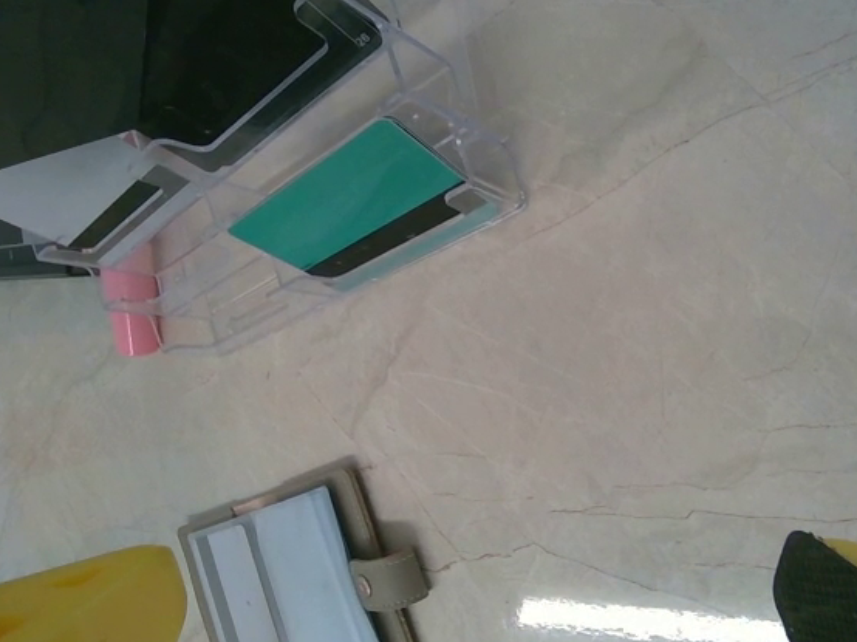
Q1. Checking: how far is the teal-green card from my camera right now, in centimeters? Roughly is fine. Reply in plain English.
A1. It's 20 centimeters away.

Q2. Can you confirm the teal-green card lies to the right of the end effector?
A2. no

